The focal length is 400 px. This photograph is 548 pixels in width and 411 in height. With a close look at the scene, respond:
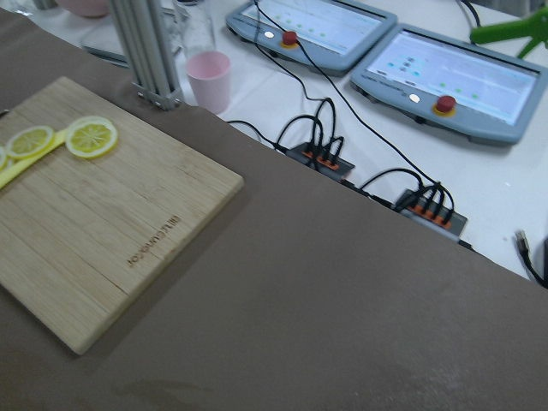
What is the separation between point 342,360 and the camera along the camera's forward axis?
0.352 meters

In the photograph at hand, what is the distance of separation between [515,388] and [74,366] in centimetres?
38.6

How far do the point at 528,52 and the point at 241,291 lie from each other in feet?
2.250

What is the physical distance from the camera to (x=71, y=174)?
45.9 centimetres

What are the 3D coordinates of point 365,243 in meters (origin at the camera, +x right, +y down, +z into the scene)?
(0.096, 0.042, 0.420)

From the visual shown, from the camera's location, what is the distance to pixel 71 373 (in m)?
0.350

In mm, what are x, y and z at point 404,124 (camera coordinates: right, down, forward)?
(217, -133, 662)

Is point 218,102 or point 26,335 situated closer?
point 26,335

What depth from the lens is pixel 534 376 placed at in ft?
1.123

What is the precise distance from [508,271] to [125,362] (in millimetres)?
379

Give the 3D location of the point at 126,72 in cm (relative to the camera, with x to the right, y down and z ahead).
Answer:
(-22.0, -19.5, 58.6)

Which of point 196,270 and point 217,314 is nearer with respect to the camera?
point 217,314

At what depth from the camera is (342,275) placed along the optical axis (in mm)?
399

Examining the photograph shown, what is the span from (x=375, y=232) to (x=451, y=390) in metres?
0.162

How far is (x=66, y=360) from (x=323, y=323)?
0.774ft

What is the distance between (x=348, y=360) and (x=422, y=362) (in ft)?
0.213

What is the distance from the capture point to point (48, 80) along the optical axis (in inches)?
23.01

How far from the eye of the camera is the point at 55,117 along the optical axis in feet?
1.689

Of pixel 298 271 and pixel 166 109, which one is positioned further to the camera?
pixel 166 109

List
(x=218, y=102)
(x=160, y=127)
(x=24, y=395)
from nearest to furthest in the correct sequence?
(x=24, y=395) < (x=160, y=127) < (x=218, y=102)

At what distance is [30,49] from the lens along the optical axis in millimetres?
632

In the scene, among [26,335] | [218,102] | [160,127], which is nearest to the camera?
[26,335]

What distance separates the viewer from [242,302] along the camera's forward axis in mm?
384
